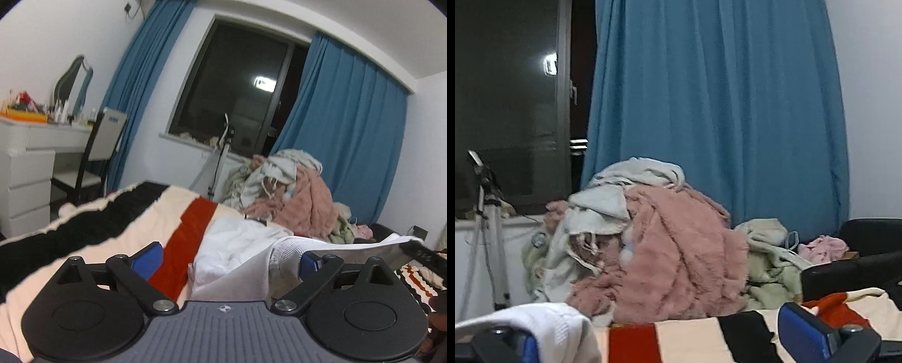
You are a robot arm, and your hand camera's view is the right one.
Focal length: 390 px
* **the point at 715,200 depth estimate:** 1.9 m
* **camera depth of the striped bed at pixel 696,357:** 0.6 m
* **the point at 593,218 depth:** 1.3 m
